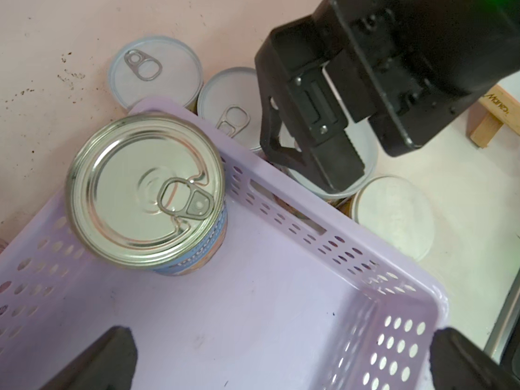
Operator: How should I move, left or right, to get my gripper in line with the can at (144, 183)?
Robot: left
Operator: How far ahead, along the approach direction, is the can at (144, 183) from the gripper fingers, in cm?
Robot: around 9.4 centimetres
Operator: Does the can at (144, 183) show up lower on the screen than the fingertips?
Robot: no
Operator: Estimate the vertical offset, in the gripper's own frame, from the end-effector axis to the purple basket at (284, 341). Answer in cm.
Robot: down by 15.0 centimetres
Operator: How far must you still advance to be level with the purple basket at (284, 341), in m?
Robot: around 0.109 metres
